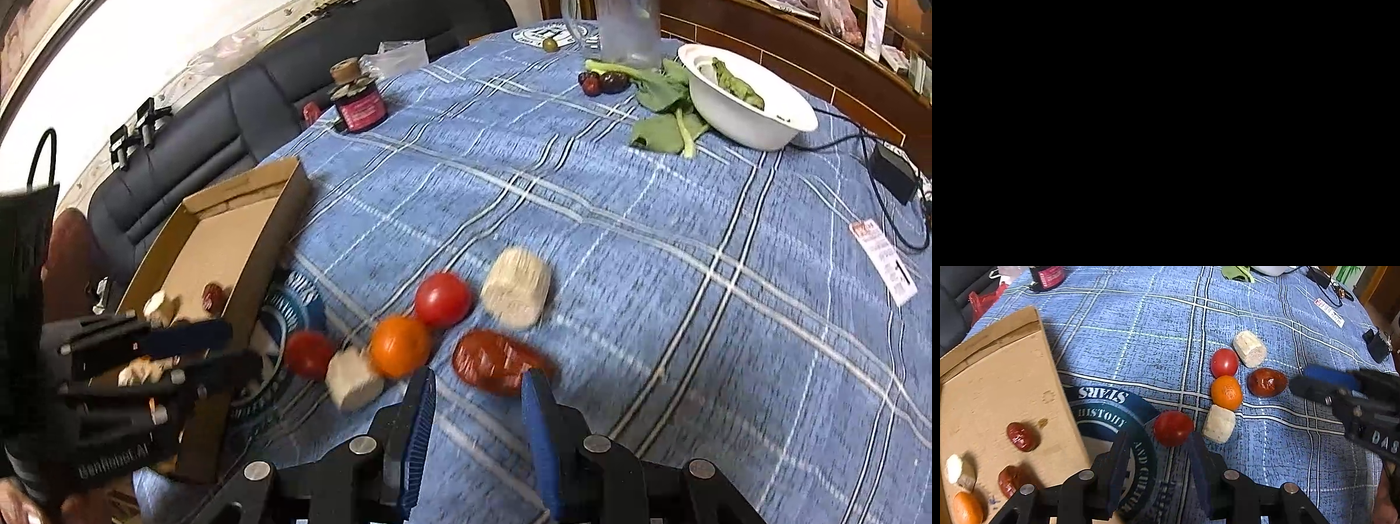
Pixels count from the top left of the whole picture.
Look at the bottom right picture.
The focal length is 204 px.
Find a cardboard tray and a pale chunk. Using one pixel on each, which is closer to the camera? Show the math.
Cardboard tray: at (987, 372), depth ~ 18.8 cm
Pale chunk: at (1219, 424), depth ~ 15.4 cm
Comparison: 15.4 < 18.8
Answer: pale chunk
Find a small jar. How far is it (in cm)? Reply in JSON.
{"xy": [1047, 272], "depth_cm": 25.8}
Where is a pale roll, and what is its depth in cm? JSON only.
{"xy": [1249, 349], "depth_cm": 19.5}
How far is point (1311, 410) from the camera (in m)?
0.190
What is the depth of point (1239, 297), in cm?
28.8
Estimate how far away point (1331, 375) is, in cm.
13.1
